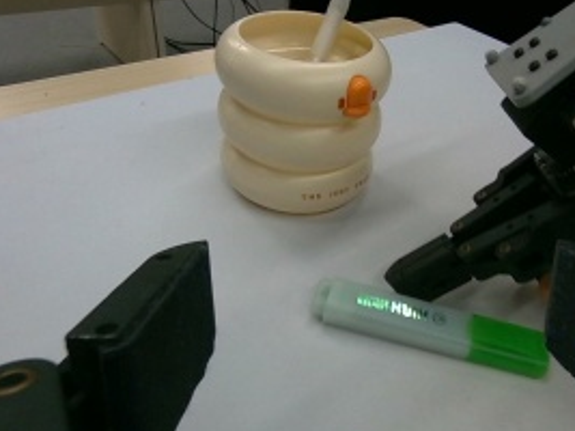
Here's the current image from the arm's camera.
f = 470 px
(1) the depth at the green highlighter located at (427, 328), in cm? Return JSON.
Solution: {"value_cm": 23.4}
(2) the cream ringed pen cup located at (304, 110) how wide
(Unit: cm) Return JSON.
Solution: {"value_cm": 9.5}
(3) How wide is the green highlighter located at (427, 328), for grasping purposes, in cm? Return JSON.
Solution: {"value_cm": 2.3}
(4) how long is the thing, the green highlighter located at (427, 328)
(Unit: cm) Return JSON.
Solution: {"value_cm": 12.2}
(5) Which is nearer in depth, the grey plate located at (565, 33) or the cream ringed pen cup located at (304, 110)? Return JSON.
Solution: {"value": "grey plate"}
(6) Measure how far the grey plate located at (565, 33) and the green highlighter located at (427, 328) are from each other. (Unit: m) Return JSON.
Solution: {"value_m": 0.144}
